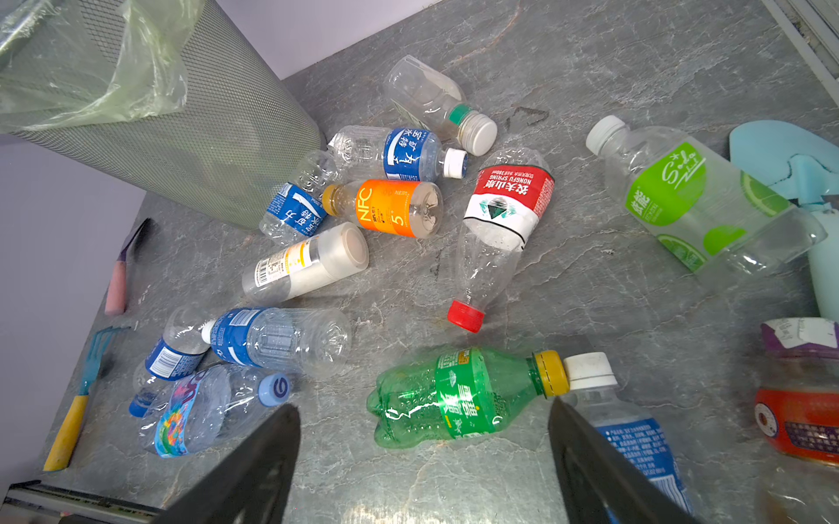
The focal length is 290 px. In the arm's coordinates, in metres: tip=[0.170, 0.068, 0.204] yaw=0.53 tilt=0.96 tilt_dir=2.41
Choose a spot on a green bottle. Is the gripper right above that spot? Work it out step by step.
Green bottle: pixel (459, 395)
Spot straight below the gripper: (499, 405)
Gap right in the image ~ -0.027 m
Gap up in the image ~ 0.007 m
Image right, in the arm's axes = (cos(yaw), sin(yaw)) = (cos(0.53), sin(0.53)) = (0.863, 0.506)
Image up, in the arm's axes = (-sin(yaw), cos(yaw)) = (-0.506, 0.863)
Move = gap right * image right + gap up * image up = -0.027 * (0.863, 0.506) + 0.007 * (-0.506, 0.863) = (-0.027, -0.008) m
New position = tip + move = (0.170, 0.068) + (-0.027, -0.008) = (0.143, 0.060) m
Length of the move = sqrt((-0.027)**2 + (-0.008)**2) = 0.028 m
Lined up (within 0.02 m)? 0.028 >= 0.02, so no
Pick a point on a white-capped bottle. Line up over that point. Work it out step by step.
White-capped bottle: pixel (426, 95)
Spot straight below the gripper: (499, 405)
Gap right in the image ~ -0.048 m
Gap up in the image ~ 0.312 m
Image right, in the arm's axes = (cos(yaw), sin(yaw)) = (cos(0.53), sin(0.53)) = (0.863, 0.506)
Image up, in the arm's axes = (-sin(yaw), cos(yaw)) = (-0.506, 0.863)
Move = gap right * image right + gap up * image up = -0.048 * (0.863, 0.506) + 0.312 * (-0.506, 0.863) = (-0.199, 0.245) m
New position = tip + move = (0.170, 0.068) + (-0.199, 0.245) = (-0.029, 0.313) m
Length of the move = sqrt((-0.199)**2 + 0.245**2) = 0.316 m
Lined up to begin with (within 0.02 m)? 0.316 >= 0.02, so no
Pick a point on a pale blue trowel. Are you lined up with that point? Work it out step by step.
Pale blue trowel: pixel (758, 140)
Spot straight below the gripper: (499, 405)
Gap right in the image ~ 0.227 m
Gap up in the image ~ 0.184 m
Image right, in the arm's axes = (cos(yaw), sin(yaw)) = (cos(0.53), sin(0.53)) = (0.863, 0.506)
Image up, in the arm's axes = (-sin(yaw), cos(yaw)) = (-0.506, 0.863)
Move = gap right * image right + gap up * image up = 0.227 * (0.863, 0.506) + 0.184 * (-0.506, 0.863) = (0.103, 0.274) m
New position = tip + move = (0.170, 0.068) + (0.103, 0.274) = (0.273, 0.342) m
Length of the move = sqrt(0.103**2 + 0.274**2) = 0.293 m
Lined up (within 0.02 m)? 0.293 >= 0.02, so no
